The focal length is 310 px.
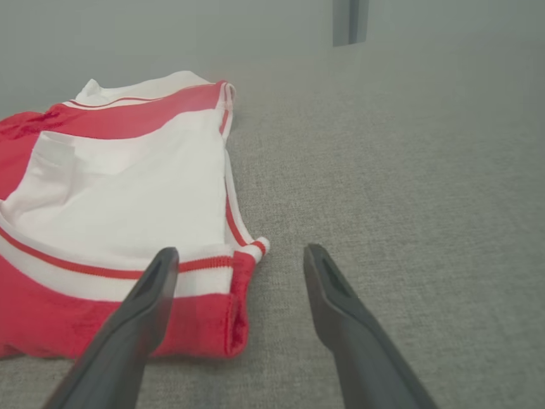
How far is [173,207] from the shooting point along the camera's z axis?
0.143 meters

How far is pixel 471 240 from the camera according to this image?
143mm

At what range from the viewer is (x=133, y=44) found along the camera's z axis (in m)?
0.605

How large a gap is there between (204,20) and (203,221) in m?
0.587

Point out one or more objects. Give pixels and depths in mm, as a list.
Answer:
- white sleeve [129,188]: 161 mm

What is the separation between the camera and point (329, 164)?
18.6cm

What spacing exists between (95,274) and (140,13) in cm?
61.6

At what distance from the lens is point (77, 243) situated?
137 millimetres

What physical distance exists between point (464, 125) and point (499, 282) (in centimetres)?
11.3

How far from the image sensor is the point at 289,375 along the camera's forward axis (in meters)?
0.109

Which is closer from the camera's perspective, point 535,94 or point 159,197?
point 159,197

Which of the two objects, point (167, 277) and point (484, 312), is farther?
point (484, 312)

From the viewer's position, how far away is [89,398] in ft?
0.171

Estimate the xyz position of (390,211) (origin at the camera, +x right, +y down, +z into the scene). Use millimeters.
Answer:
(56, 4, 157)

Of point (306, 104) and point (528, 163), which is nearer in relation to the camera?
point (528, 163)

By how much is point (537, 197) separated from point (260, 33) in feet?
1.912

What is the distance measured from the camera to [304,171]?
0.599 ft

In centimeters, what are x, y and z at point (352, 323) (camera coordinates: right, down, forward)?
(1.9, 2.9, 7.7)
